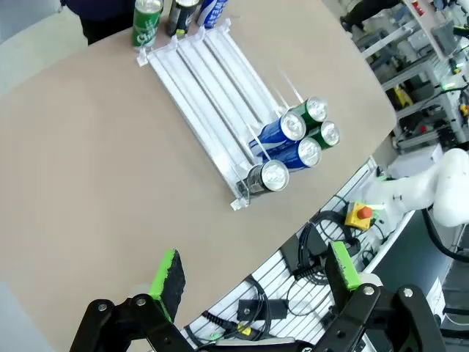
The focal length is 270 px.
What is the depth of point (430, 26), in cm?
144.5
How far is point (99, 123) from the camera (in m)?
0.459
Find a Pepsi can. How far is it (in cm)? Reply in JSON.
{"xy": [302, 155], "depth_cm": 44.6}
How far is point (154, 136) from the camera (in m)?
0.497
